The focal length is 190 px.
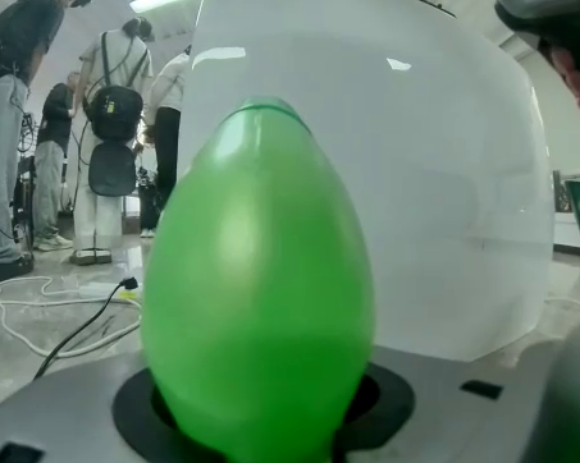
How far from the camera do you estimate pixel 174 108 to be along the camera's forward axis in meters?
0.932

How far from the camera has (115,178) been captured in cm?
73.2

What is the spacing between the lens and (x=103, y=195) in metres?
0.683

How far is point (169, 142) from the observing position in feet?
3.225

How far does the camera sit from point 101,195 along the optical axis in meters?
0.679

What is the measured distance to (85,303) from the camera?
31.1 cm

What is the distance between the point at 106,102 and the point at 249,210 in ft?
4.008

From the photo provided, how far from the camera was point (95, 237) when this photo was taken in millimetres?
674

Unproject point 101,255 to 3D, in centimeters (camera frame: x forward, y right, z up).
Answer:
(70.1, -93.9, -11.9)

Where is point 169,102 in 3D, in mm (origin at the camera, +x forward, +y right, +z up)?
(923, -713, 809)

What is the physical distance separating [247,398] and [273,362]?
0.045ft

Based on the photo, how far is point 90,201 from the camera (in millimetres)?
651

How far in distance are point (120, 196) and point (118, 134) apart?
0.331m

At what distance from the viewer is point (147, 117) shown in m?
0.971

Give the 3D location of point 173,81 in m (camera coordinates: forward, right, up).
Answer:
(0.903, -0.698, 0.966)
